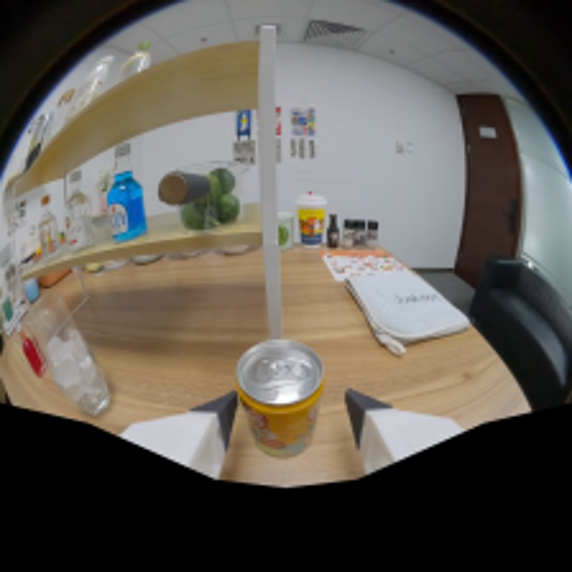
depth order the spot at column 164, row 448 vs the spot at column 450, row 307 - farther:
the spot at column 450, row 307
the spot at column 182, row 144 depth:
1.51 m
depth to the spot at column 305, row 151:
1.66 m
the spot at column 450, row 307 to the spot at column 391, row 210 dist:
1.96 m
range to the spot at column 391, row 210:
1.93 m
